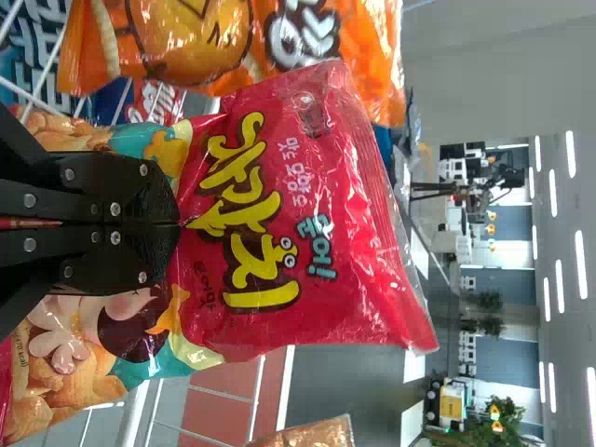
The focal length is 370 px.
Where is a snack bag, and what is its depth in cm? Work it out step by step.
Location: (230, 44)
Edges: (60, 63), (400, 63)
Span in the image = 400 - 60 = 340 px
True span ≈ 22.5 cm
Depth = focal length × true span / span in the image = 370 × 22.5 / 340 = 24.5 cm
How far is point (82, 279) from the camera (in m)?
0.12
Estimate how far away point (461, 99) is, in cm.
175.2
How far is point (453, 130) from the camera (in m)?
1.95
